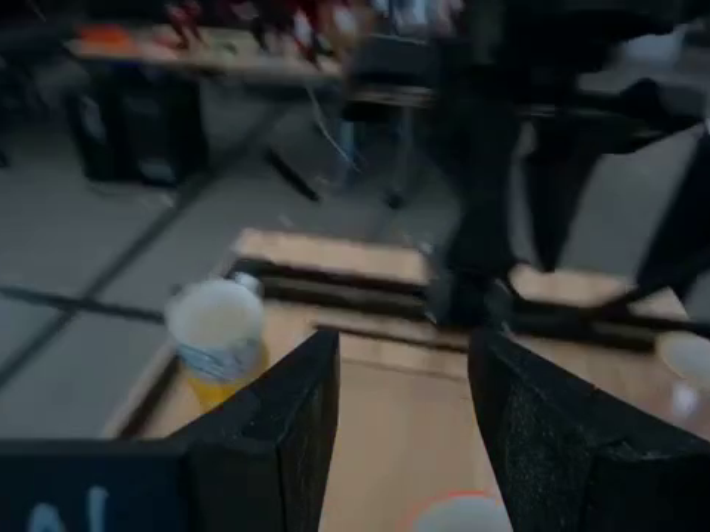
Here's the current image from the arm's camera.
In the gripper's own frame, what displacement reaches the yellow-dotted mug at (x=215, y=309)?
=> Move the gripper 6.2 inches left, 5.3 inches down and 12.5 inches forward.
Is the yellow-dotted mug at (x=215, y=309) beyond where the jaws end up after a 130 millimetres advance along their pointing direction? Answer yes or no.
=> Yes.
